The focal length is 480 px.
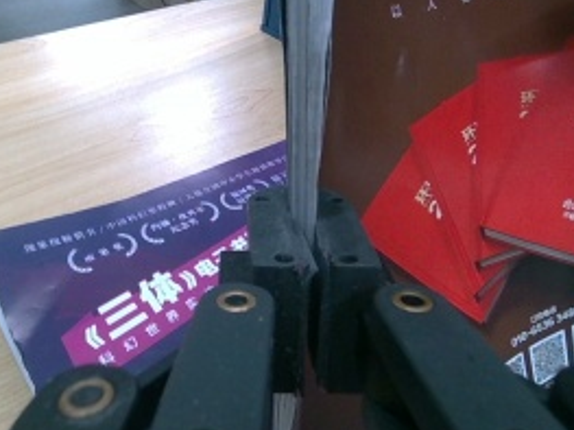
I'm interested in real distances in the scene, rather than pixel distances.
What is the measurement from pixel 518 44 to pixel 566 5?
1.7 cm

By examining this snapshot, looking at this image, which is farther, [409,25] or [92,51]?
[92,51]

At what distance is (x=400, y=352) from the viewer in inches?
2.56

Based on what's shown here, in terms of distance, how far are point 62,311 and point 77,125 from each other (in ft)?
0.60

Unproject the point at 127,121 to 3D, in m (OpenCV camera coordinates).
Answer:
(-0.114, -0.067, 0.327)

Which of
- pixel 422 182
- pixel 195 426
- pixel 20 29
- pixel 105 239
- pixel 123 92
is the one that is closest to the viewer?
pixel 195 426

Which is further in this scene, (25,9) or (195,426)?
(25,9)

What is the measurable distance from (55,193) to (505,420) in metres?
0.27

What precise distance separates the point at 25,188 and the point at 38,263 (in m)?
0.10

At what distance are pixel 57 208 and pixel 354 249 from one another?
0.23m

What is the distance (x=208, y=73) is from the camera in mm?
391

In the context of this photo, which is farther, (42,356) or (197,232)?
(197,232)

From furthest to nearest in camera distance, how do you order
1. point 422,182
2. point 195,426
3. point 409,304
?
point 422,182 → point 409,304 → point 195,426

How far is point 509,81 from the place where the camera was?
0.15 m

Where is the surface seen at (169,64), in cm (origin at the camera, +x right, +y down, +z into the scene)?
(-10.1, -12.9, 39.5)

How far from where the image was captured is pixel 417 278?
162mm

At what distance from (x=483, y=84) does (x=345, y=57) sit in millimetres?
54

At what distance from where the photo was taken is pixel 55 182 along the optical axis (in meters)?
0.27

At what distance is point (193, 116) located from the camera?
34.2 cm

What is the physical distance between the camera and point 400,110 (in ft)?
0.46

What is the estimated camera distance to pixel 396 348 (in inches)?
2.60

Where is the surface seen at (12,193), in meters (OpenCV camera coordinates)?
(-0.160, -0.013, 0.261)

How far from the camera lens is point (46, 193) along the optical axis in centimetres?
26.5
